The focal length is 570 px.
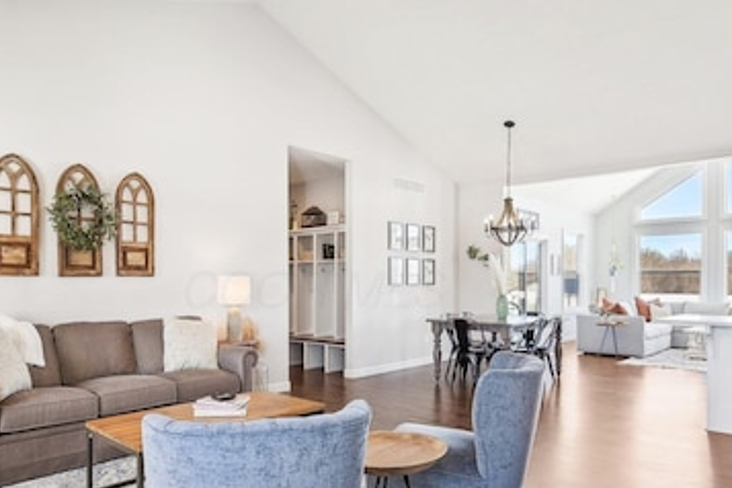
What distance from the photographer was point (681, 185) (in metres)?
12.4

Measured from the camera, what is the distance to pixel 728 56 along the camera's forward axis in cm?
571

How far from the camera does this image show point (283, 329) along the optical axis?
6273mm

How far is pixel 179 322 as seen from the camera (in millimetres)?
4761

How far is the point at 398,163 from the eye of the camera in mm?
8179

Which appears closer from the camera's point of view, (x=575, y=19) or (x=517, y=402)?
(x=517, y=402)

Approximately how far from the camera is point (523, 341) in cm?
731

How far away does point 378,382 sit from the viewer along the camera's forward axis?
6921 mm

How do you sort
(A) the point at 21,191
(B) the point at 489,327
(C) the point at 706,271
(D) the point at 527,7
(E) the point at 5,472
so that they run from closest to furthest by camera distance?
(E) the point at 5,472 < (A) the point at 21,191 < (D) the point at 527,7 < (B) the point at 489,327 < (C) the point at 706,271

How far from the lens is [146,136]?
5.10 m

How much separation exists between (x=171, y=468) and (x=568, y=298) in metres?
11.3

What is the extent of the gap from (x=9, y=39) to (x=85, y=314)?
87.1 inches

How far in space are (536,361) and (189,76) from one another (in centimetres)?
433

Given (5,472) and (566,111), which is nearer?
(5,472)

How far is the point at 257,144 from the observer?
6084mm

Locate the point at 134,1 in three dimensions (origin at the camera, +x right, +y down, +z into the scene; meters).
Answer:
(-2.07, -2.13, 5.05)

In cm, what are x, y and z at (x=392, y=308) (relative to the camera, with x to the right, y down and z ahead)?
(34, 92, 795)

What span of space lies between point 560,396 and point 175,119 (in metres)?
4.92

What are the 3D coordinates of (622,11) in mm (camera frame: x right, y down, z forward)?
(2207, -2010, 5416)

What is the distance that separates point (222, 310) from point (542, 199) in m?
7.01

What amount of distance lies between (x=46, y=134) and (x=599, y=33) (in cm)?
500

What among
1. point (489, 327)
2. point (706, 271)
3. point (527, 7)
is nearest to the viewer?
point (527, 7)

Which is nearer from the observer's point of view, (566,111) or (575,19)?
(575,19)
